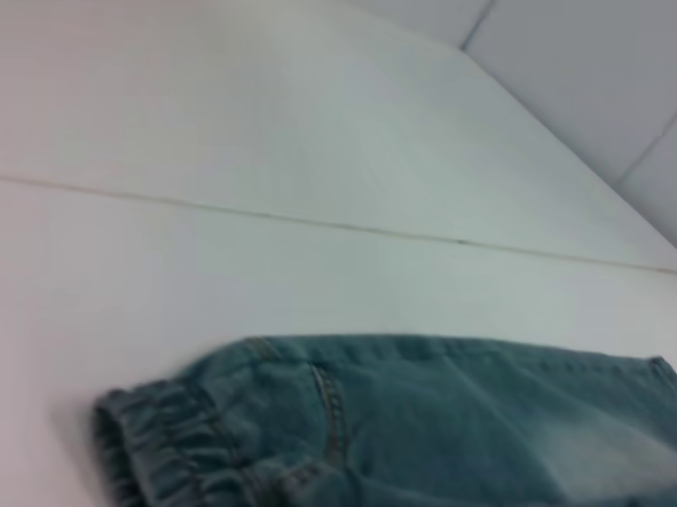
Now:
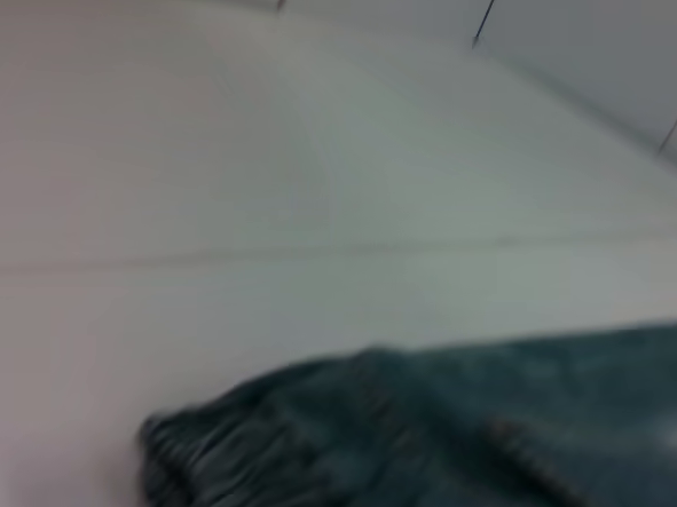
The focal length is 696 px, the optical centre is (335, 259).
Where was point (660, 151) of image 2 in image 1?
[617, 181]
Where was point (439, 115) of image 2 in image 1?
[420, 106]
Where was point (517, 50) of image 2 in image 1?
[502, 61]
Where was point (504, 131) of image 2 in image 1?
[479, 133]
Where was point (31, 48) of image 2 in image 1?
out of view
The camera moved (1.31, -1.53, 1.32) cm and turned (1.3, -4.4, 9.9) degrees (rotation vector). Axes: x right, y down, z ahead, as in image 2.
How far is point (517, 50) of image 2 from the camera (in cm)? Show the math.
In image 1: (502, 61)
Lens distortion: small
Without the rotation = (502, 61) rotated by (-1.3, 4.4, -9.9) degrees = (522, 44)
Shift in y = 44 - 50 = -6 px, too small to triangulate
Depth by eye ~ 114.7 cm
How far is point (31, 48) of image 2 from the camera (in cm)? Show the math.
In image 1: out of view, so can't triangulate
Depth by eye ~ 59.8 cm
